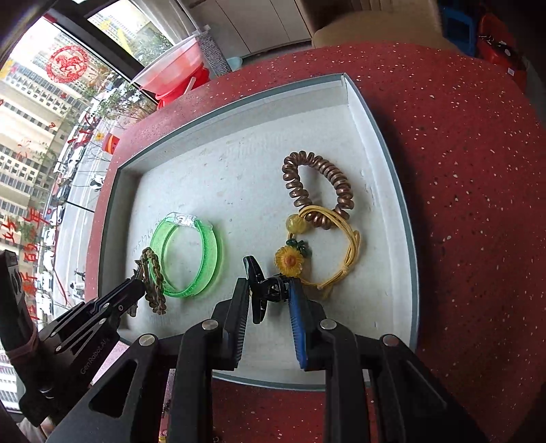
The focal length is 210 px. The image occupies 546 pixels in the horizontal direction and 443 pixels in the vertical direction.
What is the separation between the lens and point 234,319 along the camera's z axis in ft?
0.263

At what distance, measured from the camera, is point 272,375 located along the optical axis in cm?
11.0

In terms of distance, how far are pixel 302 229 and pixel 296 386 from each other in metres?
0.097

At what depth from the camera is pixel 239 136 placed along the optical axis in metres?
0.188

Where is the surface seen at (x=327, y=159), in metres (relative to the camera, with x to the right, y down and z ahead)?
(0.045, -0.055, 0.148)

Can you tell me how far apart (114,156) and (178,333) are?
15.19 inches

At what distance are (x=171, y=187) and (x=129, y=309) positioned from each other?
0.437ft

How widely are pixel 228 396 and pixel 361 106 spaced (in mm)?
245

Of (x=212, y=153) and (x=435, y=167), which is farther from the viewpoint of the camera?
(x=212, y=153)

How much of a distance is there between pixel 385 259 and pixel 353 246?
0.95 inches

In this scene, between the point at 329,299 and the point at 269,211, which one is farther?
the point at 269,211

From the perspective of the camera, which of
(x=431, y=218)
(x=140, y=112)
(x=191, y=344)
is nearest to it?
(x=191, y=344)

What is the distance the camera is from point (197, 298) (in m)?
0.161

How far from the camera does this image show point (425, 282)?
10.4cm

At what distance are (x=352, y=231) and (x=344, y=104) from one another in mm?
119

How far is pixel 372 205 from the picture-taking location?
128 millimetres

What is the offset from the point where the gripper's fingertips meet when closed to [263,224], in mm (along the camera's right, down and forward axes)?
(-4, -42, 25)

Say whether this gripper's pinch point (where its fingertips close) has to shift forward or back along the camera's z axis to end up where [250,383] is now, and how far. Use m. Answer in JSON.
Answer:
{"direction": "back", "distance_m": 0.033}

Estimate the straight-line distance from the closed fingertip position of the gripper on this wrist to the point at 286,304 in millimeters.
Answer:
17

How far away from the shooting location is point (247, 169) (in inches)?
6.82

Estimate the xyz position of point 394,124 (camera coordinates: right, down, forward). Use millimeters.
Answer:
(106, -91, 135)

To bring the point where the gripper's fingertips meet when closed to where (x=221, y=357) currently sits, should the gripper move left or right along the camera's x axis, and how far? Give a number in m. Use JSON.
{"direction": "left", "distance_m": 0.018}

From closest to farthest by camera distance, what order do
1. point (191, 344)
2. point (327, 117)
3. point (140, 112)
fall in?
point (191, 344), point (327, 117), point (140, 112)

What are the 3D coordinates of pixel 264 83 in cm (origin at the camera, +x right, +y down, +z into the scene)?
(-0.4, -17.9, 20.7)

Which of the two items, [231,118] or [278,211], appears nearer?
[278,211]

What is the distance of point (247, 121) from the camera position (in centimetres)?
17.9

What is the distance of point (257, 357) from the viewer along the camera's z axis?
131mm
